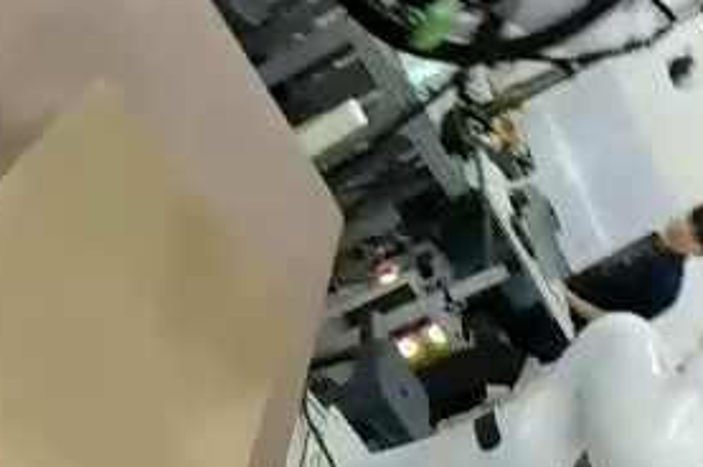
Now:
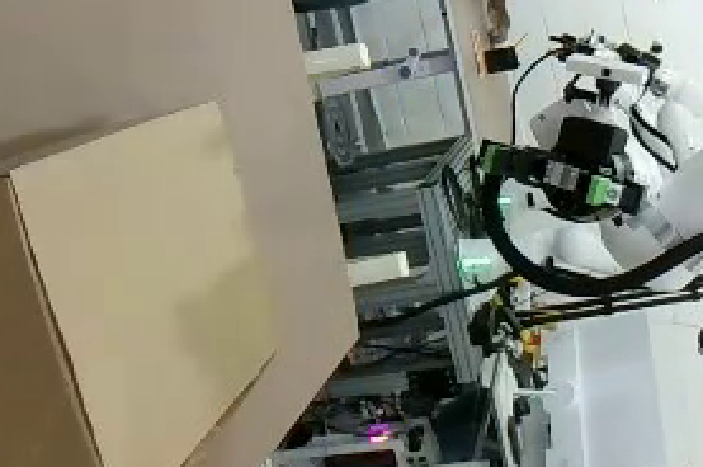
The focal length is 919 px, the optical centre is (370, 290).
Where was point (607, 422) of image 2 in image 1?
[606, 185]
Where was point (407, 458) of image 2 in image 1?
[424, 287]
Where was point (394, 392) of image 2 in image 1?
[389, 226]
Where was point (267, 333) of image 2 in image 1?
[257, 300]
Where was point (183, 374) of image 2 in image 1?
[186, 411]
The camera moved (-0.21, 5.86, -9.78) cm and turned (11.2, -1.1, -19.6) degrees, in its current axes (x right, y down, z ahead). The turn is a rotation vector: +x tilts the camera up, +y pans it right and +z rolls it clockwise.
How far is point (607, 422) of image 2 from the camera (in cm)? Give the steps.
Same point in image 1: (606, 185)
Lens distortion: too large to triangulate
Depth ≈ 254.9 cm
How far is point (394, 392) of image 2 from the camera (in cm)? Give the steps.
Same point in image 1: (389, 226)
Lens distortion: small
Without the rotation = (389, 226) rotated by (-11.2, 1.1, 19.6) degrees = (396, 416)
Parallax in y = 416 − 392 = 24 px
Pixels from centre = 416 − 290 = 126 px
Depth = (focal length × move down − pixels from centre × move ahead) ÷ parallax = (919 × 5.86 − 126 × (-9.78)) ÷ 24 = (5385.34 − (-1232.28)) ÷ 24 = 6617.62 ÷ 24 = 275.7 cm
